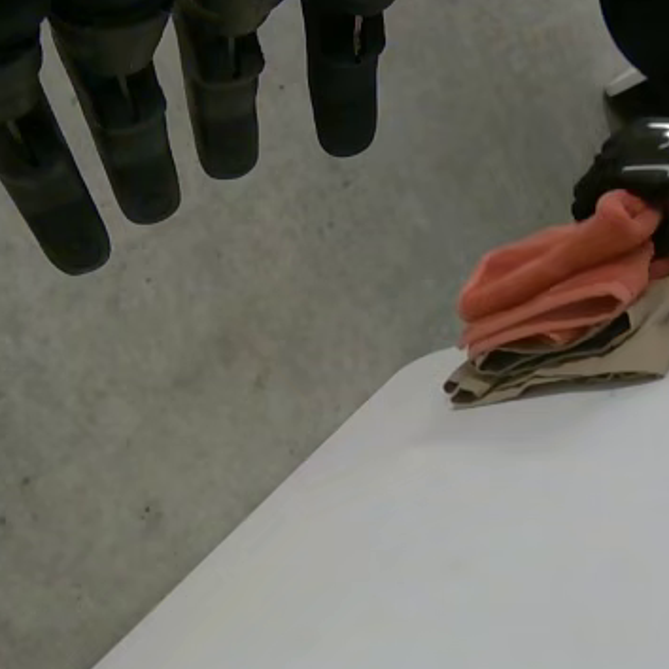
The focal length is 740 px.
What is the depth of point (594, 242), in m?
0.599
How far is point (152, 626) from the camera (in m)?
0.678
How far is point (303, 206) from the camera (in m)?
0.932
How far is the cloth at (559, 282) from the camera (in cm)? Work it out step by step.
Physical size ~ 19.2 cm
Edges: (463, 332), (653, 235)
Size in pixels = sqrt((653 - 463)**2 + (332 - 235)**2) = 213 px
Distance = focal length * physical size / size in pixels = 740 * 19.2 / 213 = 66.7 cm
